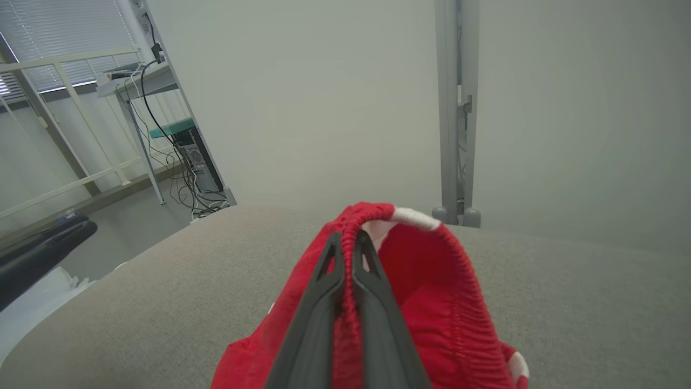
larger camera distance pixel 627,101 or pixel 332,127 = pixel 332,127
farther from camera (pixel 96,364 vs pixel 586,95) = pixel 586,95
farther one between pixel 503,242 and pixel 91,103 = pixel 91,103
